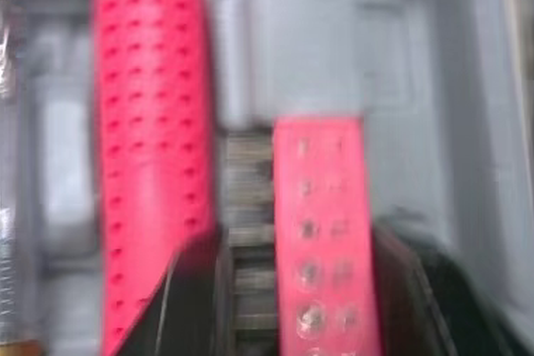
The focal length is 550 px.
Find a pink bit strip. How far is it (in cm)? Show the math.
Position in the image: (321, 263)
Edge pixels: (277, 265), (370, 262)
Apparent span = √((370 − 277)² + (265 − 262)²) = 93 px
Physical span ≈ 1.5 cm
Distance = focal length × physical span ÷ apparent span = 550 × 1.5 ÷ 93 = 8.9 cm
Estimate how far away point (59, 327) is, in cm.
10.1
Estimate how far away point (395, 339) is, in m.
0.079
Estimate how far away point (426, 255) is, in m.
0.078
